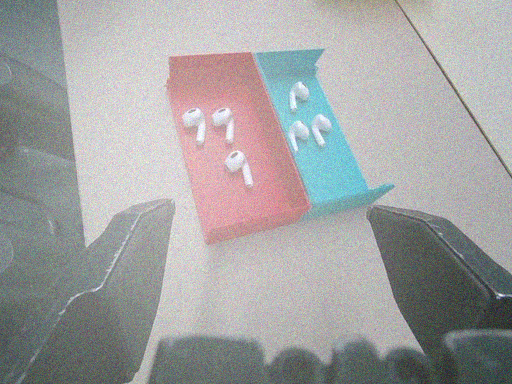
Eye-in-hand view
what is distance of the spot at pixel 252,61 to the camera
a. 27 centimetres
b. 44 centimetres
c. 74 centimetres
a

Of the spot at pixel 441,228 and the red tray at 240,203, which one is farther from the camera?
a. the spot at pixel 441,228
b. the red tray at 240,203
b

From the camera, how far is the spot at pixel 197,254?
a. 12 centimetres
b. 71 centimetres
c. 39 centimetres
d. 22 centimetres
d

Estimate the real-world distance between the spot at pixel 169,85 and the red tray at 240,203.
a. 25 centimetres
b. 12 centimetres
b

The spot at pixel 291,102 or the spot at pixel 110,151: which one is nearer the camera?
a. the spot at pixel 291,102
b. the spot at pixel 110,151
b

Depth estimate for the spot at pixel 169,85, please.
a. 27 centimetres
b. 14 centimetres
a

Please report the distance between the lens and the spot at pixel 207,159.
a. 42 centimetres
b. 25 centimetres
b

